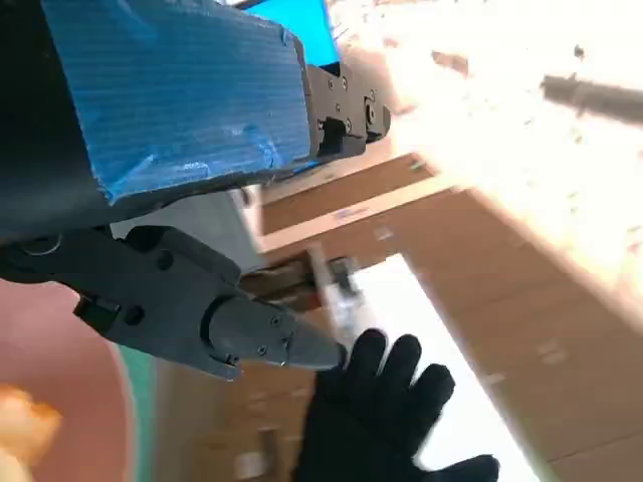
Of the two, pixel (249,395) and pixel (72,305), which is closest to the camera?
pixel (72,305)
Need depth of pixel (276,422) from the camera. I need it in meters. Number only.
2.20
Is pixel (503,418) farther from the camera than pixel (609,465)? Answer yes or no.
Yes.
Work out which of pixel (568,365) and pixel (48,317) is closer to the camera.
pixel (48,317)
